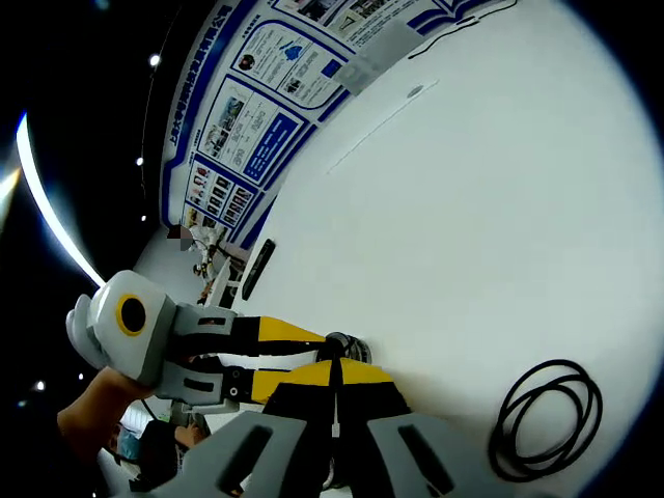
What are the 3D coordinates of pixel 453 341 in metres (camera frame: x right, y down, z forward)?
(0.059, 0.042, 0.094)

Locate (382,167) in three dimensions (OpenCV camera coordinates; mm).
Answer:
(57, -111, 251)

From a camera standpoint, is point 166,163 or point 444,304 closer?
point 444,304

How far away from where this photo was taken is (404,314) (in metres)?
0.129

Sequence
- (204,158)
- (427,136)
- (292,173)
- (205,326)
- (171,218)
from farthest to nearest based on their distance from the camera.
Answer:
(171,218) → (204,158) → (292,173) → (427,136) → (205,326)

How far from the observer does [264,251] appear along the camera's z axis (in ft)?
1.642

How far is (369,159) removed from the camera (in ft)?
0.970

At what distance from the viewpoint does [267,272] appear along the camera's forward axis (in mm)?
451

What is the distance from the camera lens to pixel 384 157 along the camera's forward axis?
10.21 inches

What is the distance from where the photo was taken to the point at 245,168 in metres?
2.339

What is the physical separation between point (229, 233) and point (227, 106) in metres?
2.119

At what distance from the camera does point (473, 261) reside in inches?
4.14

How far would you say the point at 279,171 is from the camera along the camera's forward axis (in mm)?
2372

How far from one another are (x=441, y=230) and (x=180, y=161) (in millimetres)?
3285

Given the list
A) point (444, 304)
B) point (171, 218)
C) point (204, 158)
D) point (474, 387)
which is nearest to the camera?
point (474, 387)

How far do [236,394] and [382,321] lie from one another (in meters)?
0.107

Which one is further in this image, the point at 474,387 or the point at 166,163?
the point at 166,163

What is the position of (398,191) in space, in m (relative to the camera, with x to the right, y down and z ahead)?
(0.060, -0.063, 0.198)

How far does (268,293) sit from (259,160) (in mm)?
2339

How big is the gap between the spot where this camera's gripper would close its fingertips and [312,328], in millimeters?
84

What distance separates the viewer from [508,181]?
101mm

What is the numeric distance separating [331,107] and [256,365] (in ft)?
7.023

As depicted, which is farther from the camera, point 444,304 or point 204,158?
point 204,158

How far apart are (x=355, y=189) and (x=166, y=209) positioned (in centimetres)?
415.5

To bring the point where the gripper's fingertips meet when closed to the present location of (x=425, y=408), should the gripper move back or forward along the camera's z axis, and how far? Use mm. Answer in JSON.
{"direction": "back", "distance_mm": 41}

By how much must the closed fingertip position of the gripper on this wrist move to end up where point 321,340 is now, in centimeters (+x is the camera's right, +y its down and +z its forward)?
(-1.4, -0.6, 1.5)

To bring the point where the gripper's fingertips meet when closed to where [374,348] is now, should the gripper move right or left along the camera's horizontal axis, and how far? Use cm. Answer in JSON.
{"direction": "right", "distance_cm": 2.1}
